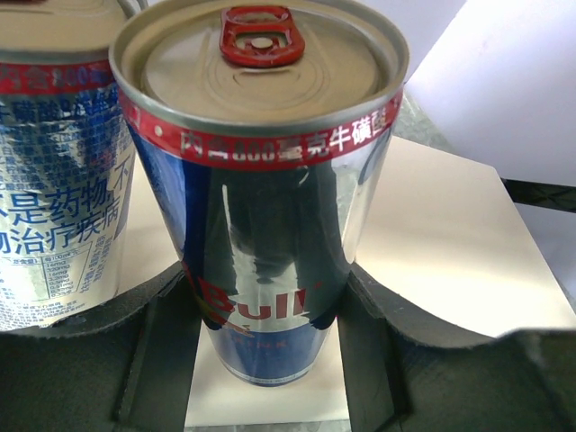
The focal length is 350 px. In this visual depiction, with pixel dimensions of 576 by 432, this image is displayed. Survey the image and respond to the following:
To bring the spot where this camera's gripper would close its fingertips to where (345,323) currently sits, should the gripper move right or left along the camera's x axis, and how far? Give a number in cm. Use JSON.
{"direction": "right", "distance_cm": 2.6}

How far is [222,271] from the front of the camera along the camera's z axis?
87mm

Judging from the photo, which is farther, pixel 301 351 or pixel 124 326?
pixel 301 351

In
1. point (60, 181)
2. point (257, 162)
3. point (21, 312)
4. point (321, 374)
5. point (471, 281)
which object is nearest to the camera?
point (257, 162)

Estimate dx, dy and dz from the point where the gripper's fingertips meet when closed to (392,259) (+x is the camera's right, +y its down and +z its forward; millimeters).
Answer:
(84, 13, 109)

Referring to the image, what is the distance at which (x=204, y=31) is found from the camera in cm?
7.9

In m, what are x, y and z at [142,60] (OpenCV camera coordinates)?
(-0.029, -0.032, 0.071)

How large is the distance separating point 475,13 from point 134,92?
0.54 m

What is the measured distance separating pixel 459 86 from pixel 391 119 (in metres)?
0.48

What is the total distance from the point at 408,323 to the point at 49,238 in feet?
0.31

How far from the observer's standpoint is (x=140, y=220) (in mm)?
194

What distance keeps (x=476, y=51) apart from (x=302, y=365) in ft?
1.58

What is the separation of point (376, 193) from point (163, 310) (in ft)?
0.77

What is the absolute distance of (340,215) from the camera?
80mm

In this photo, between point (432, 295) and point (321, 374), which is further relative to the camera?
point (432, 295)

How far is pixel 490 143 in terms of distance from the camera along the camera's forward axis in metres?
0.44

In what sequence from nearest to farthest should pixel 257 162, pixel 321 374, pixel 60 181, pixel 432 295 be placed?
pixel 257 162 < pixel 60 181 < pixel 321 374 < pixel 432 295

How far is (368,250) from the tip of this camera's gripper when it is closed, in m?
0.12

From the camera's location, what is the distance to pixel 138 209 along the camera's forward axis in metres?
0.20

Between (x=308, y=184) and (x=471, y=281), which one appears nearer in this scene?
(x=308, y=184)

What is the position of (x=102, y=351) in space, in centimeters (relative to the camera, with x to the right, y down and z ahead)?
(-3.3, 2.4, 6.2)

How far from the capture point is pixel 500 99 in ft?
1.41

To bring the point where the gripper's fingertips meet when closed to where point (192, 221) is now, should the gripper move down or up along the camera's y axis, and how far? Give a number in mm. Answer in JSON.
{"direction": "up", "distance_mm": 17}

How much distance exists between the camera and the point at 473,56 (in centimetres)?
45.6

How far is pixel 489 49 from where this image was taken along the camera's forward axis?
17.31 inches

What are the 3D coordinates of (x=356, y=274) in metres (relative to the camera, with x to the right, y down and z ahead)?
(0.023, 0.018, 0.114)

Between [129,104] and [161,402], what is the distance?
75 millimetres
